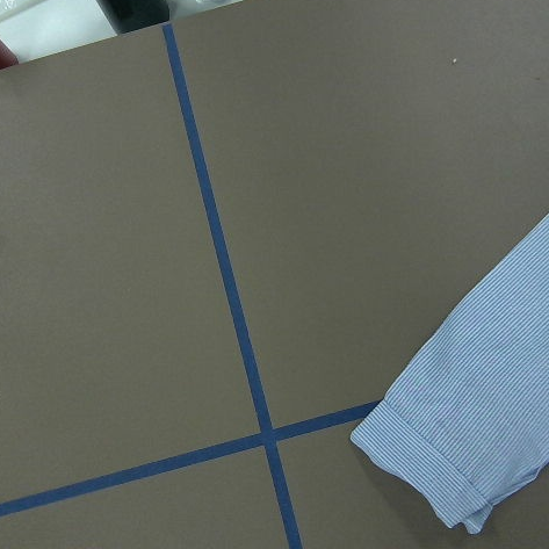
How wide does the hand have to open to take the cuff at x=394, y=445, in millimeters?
32 millimeters

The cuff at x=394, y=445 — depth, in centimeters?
42.2 centimeters

